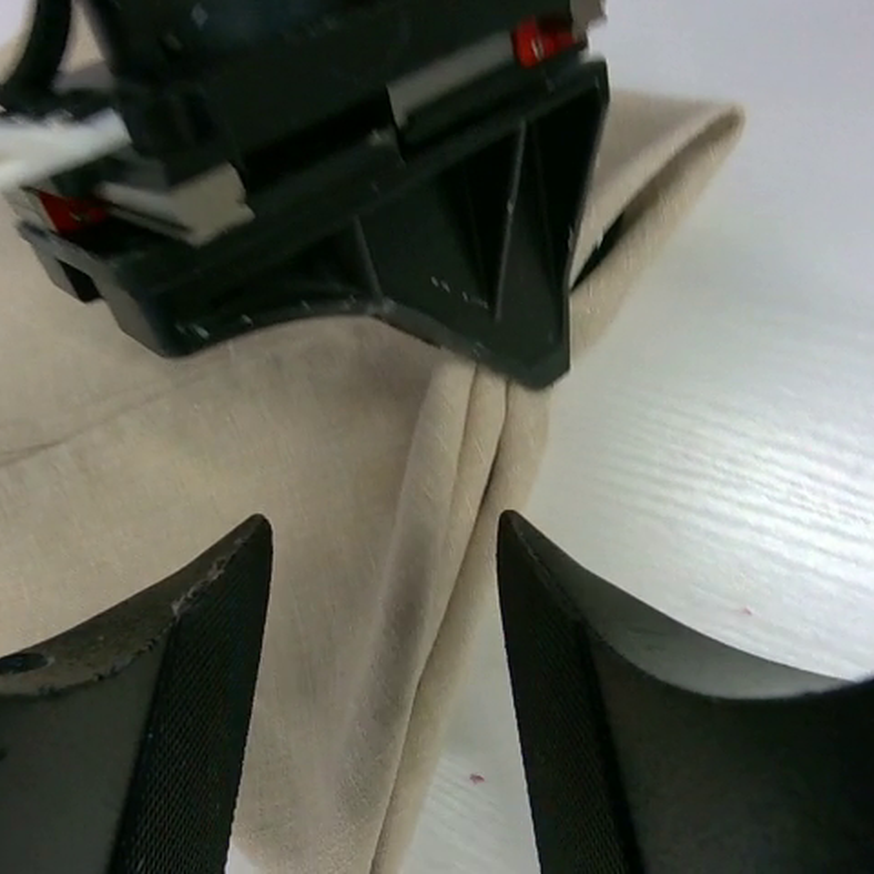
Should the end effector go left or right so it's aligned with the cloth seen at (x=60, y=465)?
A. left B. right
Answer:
A
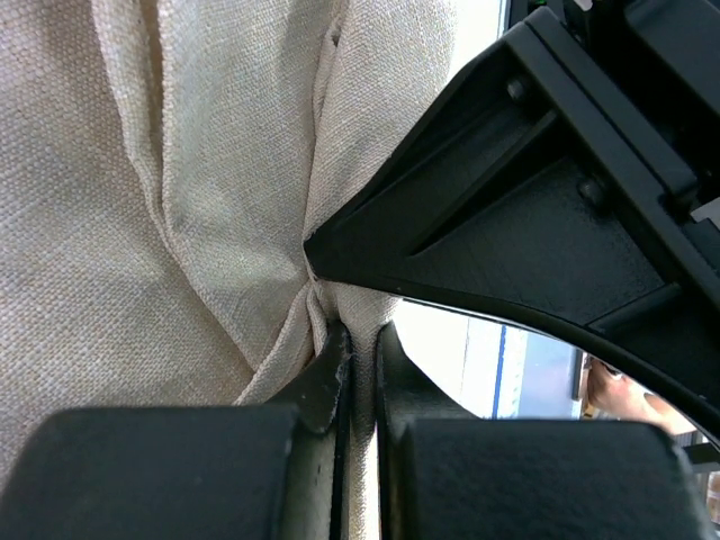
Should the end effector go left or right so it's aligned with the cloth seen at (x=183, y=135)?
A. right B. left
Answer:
B
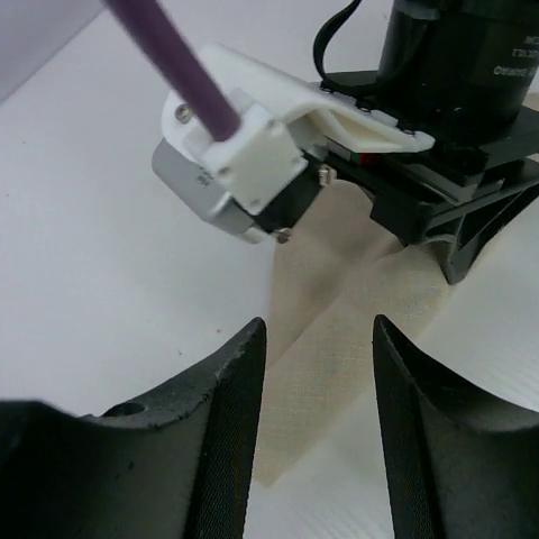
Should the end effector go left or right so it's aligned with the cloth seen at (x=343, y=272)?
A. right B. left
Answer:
A
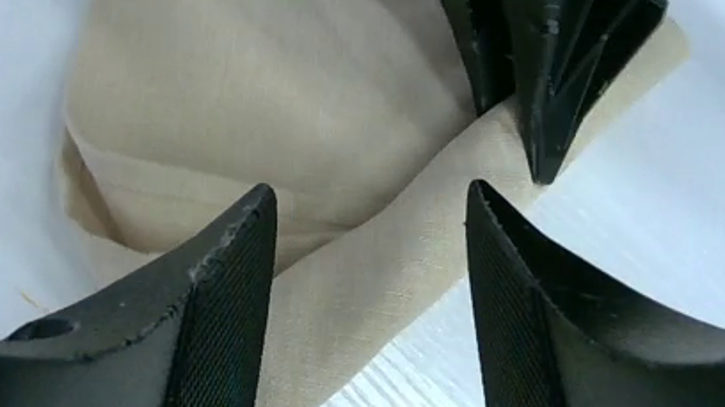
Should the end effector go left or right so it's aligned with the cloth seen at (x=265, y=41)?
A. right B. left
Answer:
B
